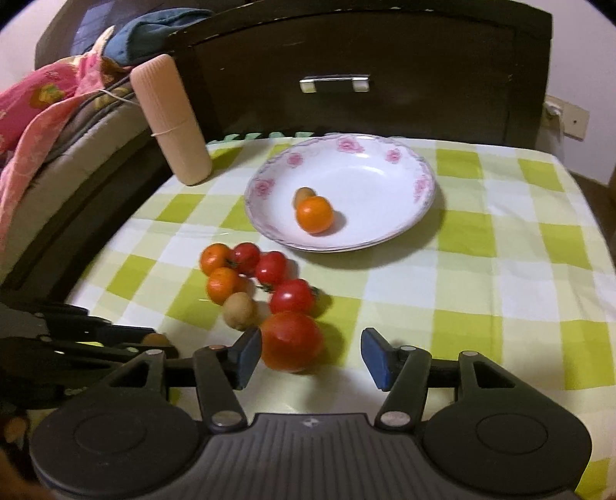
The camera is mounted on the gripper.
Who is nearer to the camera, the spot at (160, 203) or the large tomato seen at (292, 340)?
The large tomato seen at (292, 340).
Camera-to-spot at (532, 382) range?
0.142 m.
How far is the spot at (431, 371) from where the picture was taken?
0.085 m.
